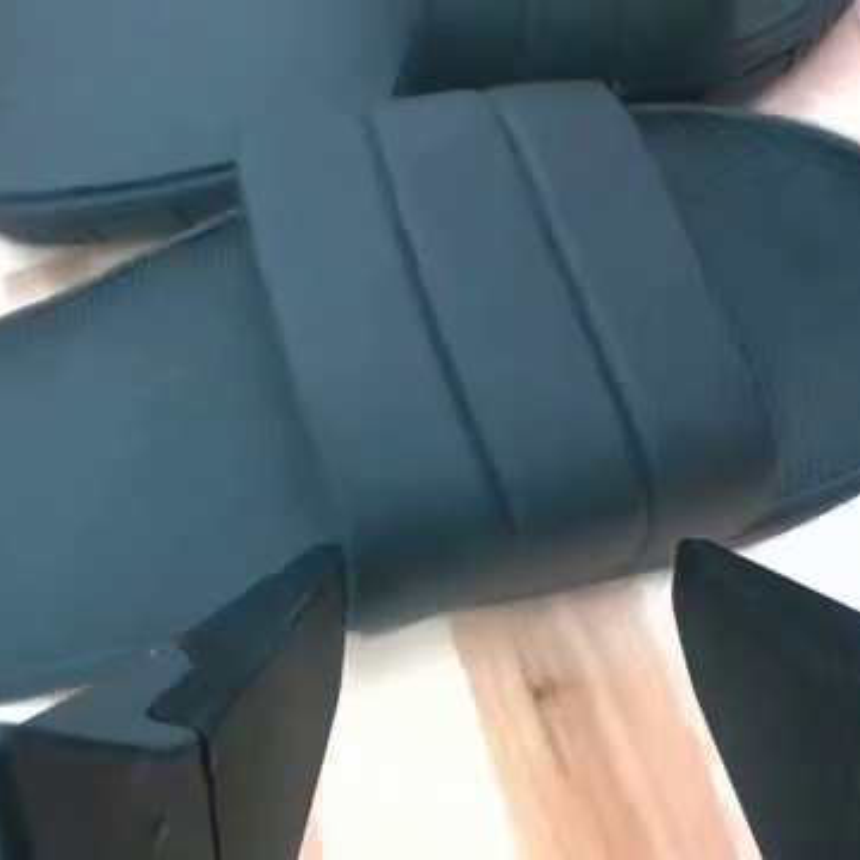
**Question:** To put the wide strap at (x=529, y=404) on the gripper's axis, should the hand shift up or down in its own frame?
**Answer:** Up

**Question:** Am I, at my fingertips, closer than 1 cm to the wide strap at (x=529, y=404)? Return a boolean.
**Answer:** False

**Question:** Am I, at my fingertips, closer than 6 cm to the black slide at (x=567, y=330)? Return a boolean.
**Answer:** True

